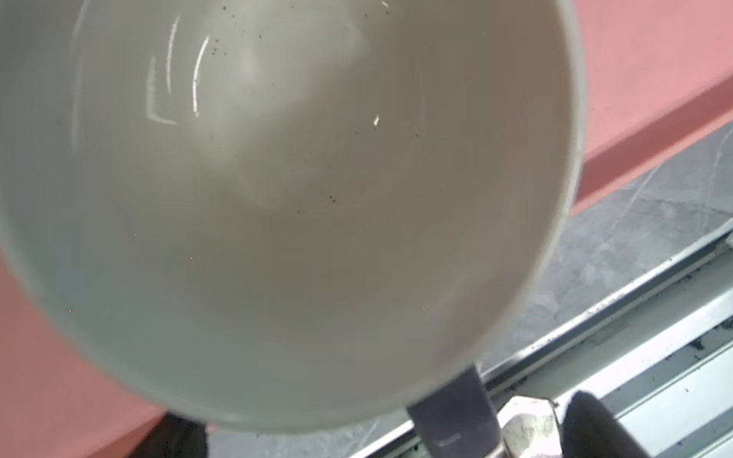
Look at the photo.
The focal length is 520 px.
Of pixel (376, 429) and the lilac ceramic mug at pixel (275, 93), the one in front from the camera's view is the lilac ceramic mug at pixel (275, 93).
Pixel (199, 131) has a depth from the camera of 6 inches.
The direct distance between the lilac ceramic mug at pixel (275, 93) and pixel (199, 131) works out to 1 inch.
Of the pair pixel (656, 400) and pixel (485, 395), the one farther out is pixel (656, 400).
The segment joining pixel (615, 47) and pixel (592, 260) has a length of 3 inches.
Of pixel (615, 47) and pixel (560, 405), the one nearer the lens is pixel (615, 47).
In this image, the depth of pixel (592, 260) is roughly 7 inches.
